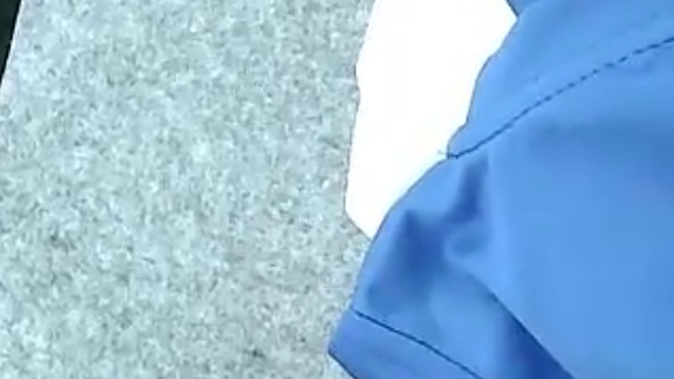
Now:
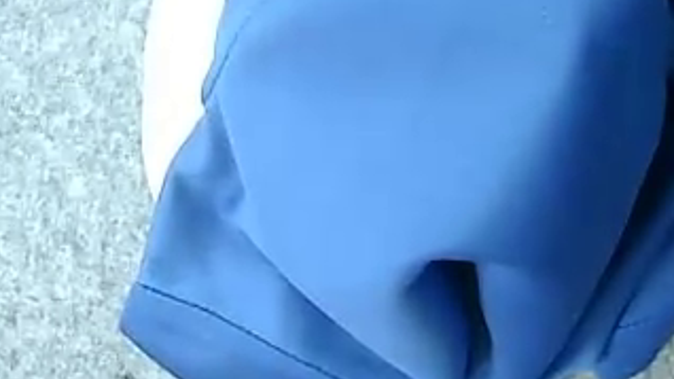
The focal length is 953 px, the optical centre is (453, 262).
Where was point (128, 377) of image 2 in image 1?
[256, 353]
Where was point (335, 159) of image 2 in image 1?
[639, 255]
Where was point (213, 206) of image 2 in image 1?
[441, 244]
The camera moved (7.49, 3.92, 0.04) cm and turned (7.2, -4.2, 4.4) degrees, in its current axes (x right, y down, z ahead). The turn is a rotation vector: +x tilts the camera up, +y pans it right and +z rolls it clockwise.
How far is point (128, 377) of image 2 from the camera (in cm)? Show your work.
In image 1: (256, 353)
Lens distortion: small
Without the rotation = (256, 353) rotated by (-7.2, 4.2, -4.4) degrees = (337, 486)
Parallax in x = 337 − 128 = 209 px
Pixels from centre = 337 − 453 = -116 px
Depth = (focal length × move right − pixels from centre × move ahead) ÷ parallax = (953 × 7.49 − (-116) × 0.04) ÷ 209 = (7137.97 − (-4.64)) ÷ 209 = 7142.61 ÷ 209 = 34.2 cm
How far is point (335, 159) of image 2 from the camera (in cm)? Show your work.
In image 1: (639, 255)
Lens distortion: small
Without the rotation = (639, 255) rotated by (-7.2, 4.2, -4.4) degrees = (718, 359)
Parallax in x = 718 − 335 = 383 px
Pixels from centre = 718 − 453 = 265 px
Depth = (focal length × move right − pixels from centre × move ahead) ÷ parallax = (953 × 7.49 − 265 × 0.04) ÷ 383 = (7137.97 − 10.6) ÷ 383 = 7127.37 ÷ 383 = 18.6 cm
